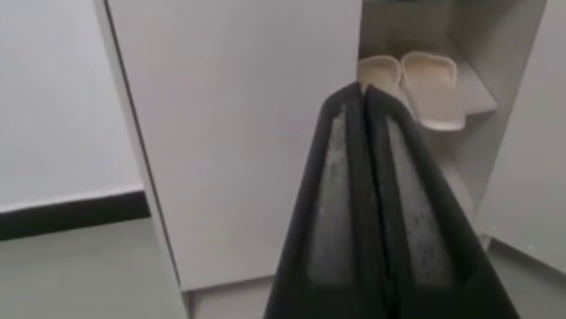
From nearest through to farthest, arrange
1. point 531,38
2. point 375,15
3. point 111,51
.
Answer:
point 111,51
point 531,38
point 375,15

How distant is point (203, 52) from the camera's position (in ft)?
1.89

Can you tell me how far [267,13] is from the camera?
0.56 m

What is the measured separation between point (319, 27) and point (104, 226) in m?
0.70

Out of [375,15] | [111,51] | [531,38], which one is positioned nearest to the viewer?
[111,51]

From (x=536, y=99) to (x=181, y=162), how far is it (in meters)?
0.45

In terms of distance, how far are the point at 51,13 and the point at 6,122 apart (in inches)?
8.70

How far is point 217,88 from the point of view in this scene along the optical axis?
61.2 centimetres

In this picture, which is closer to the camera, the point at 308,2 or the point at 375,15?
the point at 308,2

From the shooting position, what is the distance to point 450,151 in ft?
3.44

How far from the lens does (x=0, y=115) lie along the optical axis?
933mm

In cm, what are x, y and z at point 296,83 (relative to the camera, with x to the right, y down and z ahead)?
(1.5, -8.3, 63.4)

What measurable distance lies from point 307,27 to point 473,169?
48.4 centimetres

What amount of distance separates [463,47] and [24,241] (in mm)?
852

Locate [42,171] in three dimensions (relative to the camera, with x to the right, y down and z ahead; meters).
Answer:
(-0.411, 0.018, 1.033)

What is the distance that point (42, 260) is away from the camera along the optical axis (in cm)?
108.7

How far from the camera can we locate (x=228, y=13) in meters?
0.55

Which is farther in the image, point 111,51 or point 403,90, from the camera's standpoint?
point 403,90

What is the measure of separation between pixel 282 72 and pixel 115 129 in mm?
465

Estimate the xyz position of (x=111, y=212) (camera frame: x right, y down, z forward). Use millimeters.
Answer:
(-316, 97, 1121)

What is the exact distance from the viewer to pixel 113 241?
1.11 meters

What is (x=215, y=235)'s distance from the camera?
0.79 metres
